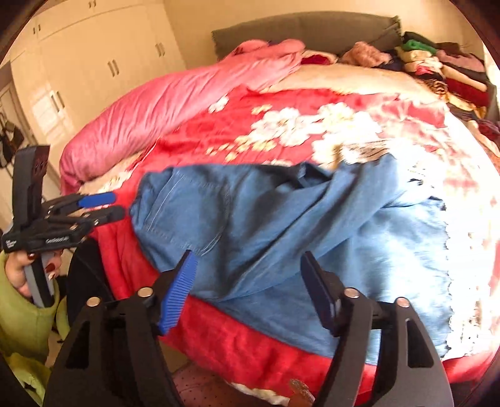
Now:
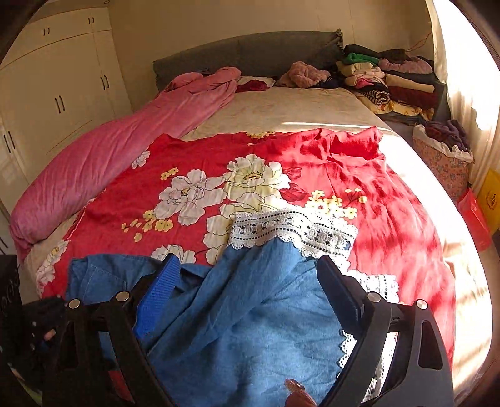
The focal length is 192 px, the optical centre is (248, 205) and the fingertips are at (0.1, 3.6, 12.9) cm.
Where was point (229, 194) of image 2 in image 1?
[328, 128]
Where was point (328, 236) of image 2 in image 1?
[424, 166]
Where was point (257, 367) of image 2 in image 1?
[386, 273]
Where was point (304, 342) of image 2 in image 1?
[420, 252]
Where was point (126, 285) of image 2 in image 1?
[228, 188]
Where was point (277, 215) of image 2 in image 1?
[382, 141]
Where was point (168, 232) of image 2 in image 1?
[271, 150]
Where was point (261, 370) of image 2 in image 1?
[390, 276]
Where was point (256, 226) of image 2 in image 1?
[365, 148]
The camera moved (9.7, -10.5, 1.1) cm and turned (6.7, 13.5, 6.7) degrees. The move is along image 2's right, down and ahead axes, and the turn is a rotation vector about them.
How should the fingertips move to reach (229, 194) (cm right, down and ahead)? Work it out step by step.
Same point in image 1: (328, 128)
Lens distortion: too large to triangulate
Depth ~ 37.7 cm
Right of the camera = (x - centre x) * depth / focal length = (229 - 248) * 37.7 / 192 = -3.7 cm
Down from the camera = (y - centre y) * depth / focal length = (194 - 205) * 37.7 / 192 = -2.2 cm
From the fingertips = (right, down, depth) - fingertips = (-3.7, -2.2, 37.7) - (0.1, 3.6, 12.9) = (-3.8, -5.8, 24.8) cm
Would the fingertips close on that exact spot? no
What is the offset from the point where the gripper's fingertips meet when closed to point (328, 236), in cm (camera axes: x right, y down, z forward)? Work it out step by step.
Same point in image 1: (424, 166)
Lens distortion: too large to triangulate
Depth ~ 24.8 cm
Right of the camera ~ 11.2 cm
Down from the camera ~ 4.3 cm
From the fingertips = (right, down, depth) - fingertips = (11.2, 4.3, 24.8) - (0.1, 3.6, 12.9) = (11.1, 0.7, 11.9) cm
Would the fingertips close on that exact spot? no
